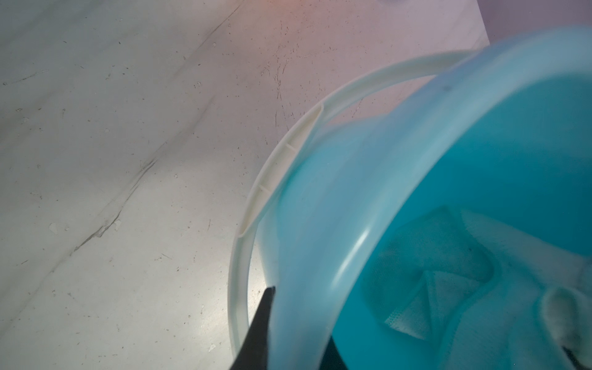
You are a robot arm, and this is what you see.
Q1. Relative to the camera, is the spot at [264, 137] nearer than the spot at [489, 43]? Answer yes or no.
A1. Yes.

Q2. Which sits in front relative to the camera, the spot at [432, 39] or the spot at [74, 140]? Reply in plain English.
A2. It's the spot at [74, 140].

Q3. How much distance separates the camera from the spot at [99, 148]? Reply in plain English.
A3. Roughly 227 millimetres from the viewpoint.

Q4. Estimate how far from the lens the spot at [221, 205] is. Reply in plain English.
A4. Roughly 261 millimetres from the viewpoint.

